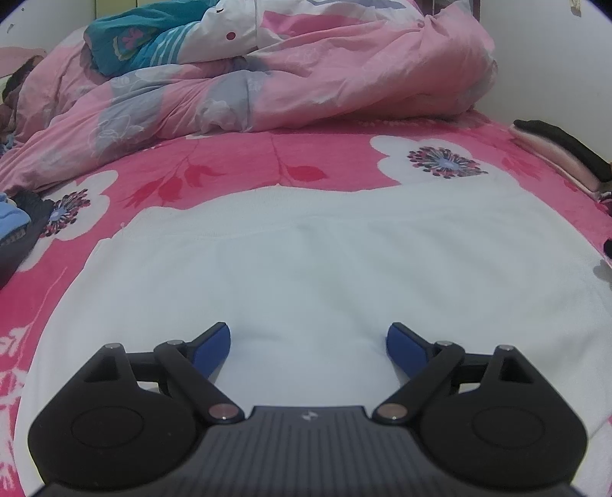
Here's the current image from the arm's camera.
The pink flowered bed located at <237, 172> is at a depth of thirty-six centimetres.
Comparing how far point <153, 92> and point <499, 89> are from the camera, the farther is point <499, 89>.
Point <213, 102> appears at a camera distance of forty-nine centimetres.
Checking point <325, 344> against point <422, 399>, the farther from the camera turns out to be point <325, 344>.
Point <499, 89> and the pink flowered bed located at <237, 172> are two hundred centimetres apart.
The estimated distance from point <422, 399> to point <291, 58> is sixty-six centimetres.
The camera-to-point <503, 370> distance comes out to eight centimetres.
